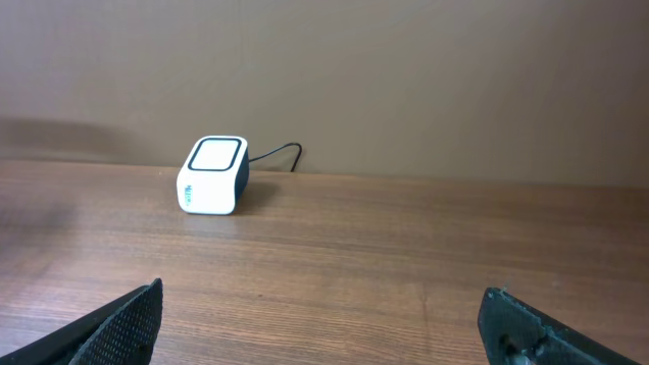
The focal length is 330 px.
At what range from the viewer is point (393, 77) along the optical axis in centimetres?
54.7

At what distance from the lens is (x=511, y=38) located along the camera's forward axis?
0.503 m

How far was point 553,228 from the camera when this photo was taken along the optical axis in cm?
46.7

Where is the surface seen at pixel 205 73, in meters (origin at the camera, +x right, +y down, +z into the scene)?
(-0.211, -0.192, 0.581)

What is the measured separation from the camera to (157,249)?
42.2 cm

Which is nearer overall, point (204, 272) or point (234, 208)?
point (204, 272)

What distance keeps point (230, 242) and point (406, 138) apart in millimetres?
349

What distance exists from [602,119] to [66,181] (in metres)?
0.937

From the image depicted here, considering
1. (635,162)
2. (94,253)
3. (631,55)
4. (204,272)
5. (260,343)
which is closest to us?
(260,343)

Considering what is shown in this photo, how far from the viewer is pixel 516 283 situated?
368 millimetres

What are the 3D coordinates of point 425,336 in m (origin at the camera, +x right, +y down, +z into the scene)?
(0.092, 0.142, 0.305)

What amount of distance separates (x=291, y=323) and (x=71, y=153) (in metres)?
0.650

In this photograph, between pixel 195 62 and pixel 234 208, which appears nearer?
pixel 234 208

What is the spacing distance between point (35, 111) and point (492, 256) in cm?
85.7

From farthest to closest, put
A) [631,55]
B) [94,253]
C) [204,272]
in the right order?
[631,55]
[94,253]
[204,272]

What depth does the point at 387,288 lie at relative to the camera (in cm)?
36.2

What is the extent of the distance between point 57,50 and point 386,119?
609 millimetres

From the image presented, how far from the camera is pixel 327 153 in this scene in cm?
62.0

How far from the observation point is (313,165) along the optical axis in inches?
24.95

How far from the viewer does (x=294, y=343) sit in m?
0.298

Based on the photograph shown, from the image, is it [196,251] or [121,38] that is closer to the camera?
[196,251]

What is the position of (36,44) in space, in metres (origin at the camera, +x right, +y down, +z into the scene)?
(-0.525, -0.252, 0.590)

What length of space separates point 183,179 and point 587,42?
0.635 metres
